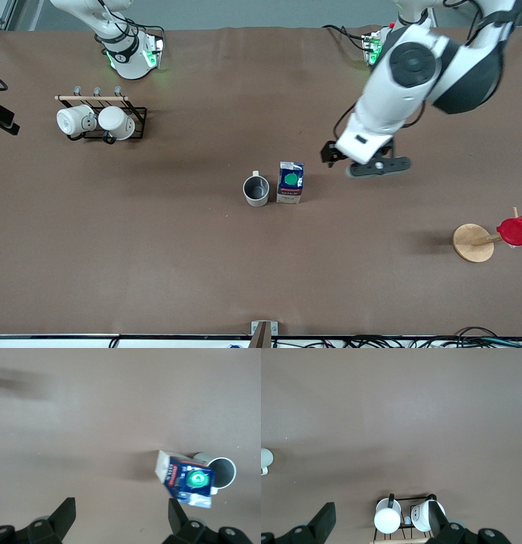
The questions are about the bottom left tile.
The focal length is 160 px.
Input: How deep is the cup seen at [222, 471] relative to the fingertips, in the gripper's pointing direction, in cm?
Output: 28.0 centimeters
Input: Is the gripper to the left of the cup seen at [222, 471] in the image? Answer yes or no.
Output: Yes
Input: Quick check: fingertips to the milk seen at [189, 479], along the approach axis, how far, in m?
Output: 0.128 meters
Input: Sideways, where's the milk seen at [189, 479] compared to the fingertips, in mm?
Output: Right: 116 millimeters
